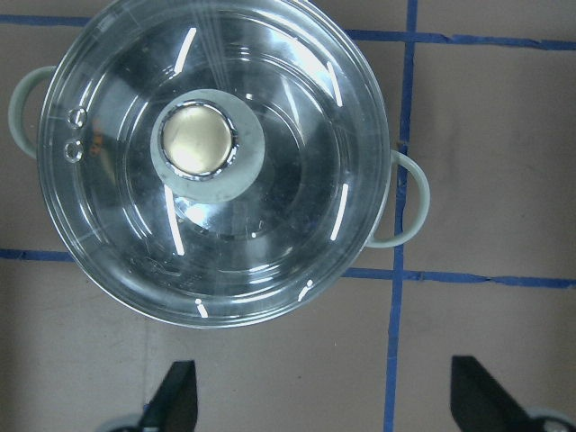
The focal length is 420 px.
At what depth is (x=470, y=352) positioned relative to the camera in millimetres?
420

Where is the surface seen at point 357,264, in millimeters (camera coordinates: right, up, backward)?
(68, -48, -420)

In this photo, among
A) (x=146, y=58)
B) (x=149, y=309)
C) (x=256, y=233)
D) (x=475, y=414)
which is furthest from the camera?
(x=256, y=233)

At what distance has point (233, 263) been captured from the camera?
354 mm

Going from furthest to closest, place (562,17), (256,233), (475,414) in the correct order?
(562,17) > (256,233) > (475,414)

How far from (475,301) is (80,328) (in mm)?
400

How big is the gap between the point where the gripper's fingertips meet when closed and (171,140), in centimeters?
14.1

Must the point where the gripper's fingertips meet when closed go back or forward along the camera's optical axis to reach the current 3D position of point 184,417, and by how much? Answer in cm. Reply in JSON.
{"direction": "back", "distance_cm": 3.2}

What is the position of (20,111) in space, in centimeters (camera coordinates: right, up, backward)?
(-19.8, 7.7, -30.6)

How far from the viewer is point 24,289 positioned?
1.397ft

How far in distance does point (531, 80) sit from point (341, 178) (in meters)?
0.237

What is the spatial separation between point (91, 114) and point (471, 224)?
13.94 inches

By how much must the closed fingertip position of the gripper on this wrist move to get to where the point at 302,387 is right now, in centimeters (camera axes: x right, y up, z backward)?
(0.1, -11.6, -26.3)

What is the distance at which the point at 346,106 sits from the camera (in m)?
0.310

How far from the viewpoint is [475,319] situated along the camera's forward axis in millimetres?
419

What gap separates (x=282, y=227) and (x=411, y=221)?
0.138 m

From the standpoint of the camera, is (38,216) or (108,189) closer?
(108,189)

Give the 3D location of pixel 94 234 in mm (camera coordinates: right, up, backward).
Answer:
(-141, -13, -302)

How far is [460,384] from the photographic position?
13.7 cm

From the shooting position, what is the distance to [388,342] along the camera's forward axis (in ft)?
1.380

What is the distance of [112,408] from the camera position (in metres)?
0.427

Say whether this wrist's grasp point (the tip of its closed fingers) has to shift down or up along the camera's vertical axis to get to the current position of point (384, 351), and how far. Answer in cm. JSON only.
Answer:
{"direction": "down", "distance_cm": 7.8}

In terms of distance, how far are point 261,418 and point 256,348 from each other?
0.233 ft

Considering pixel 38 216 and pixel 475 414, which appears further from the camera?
pixel 38 216

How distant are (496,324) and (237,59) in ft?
1.155

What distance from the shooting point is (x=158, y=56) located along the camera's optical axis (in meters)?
0.322

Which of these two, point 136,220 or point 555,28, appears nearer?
point 136,220
